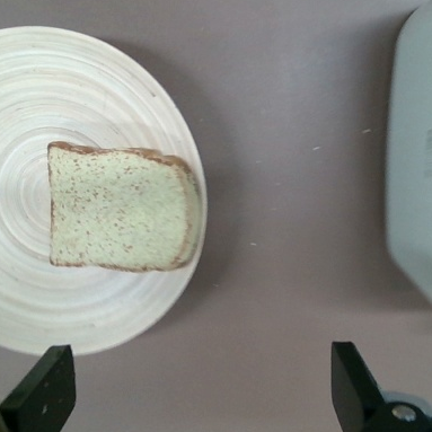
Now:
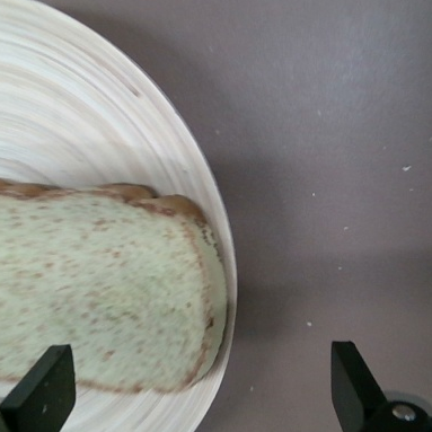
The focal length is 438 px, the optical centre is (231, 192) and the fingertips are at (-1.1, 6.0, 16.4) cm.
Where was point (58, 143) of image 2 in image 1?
[103, 122]
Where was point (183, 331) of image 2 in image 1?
[174, 232]
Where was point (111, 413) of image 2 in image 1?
[127, 288]
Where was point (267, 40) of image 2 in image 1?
[234, 65]
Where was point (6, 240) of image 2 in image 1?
[69, 178]
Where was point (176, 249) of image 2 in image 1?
[172, 184]
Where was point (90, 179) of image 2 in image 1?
[122, 145]
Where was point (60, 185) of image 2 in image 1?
[103, 147]
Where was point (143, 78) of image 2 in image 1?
[157, 85]
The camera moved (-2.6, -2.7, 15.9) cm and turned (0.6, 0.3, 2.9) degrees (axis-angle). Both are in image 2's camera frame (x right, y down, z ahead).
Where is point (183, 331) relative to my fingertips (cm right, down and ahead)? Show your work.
Same point in image 1: (174, 232)
Lens distortion: small
Corrected for the turn = (174, 232) rotated by (-0.6, -0.3, -2.9) degrees = (174, 240)
Parallax in y = 240 - 331 = -91 px
Pixels from centre = 240 - 192 = 48 px
Depth = (focal length * move down - pixels from centre * move ahead) / parallax = (438 * (-2.7) - 48 * 15.9) / (-91) = (-1182.6 - 763.2) / (-91) = -1945.8 / (-91) = 21.4 cm
Right of the camera = (x - centre x) * depth / focal length = (183 - 231) * 21.4 / 438 = -2.3 cm
Down from the camera = (y - centre y) * depth / focal length = (331 - 192) * 21.4 / 438 = 6.8 cm
From the fingertips = (right, down, depth) - fingertips = (-2.3, 6.8, 21.4) - (-1.1, 6.0, 16.4) = (-1.2, 0.8, 5.0) cm
If I closed now, would that point be between the fingertips? no
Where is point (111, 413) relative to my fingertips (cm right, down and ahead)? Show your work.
Same point in image 1: (127, 288)
Lens distortion: small
Corrected for the turn = (127, 288) rotated by (-0.6, -0.3, -2.9) degrees = (129, 298)
Parallax in y = 298 - 413 = -115 px
Pixels from centre = 298 - 192 = 106 px
Depth = (focal length * move down - pixels from centre * move ahead) / parallax = (438 * (-2.7) - 106 * 15.9) / (-115) = (-1182.6 - 1685.4) / (-115) = -2868 / (-115) = 24.9 cm
Right of the camera = (x - centre x) * depth / focal length = (111 - 231) * 24.9 / 438 = -6.8 cm
Down from the camera = (y - centre y) * depth / focal length = (413 - 192) * 24.9 / 438 = 12.6 cm
From the fingertips = (right, down, depth) - fingertips = (-6.8, 12.6, 24.9) - (-1.1, 6.0, 16.4) = (-5.7, 6.6, 8.5) cm
If I closed now, would that point be between the fingertips? no
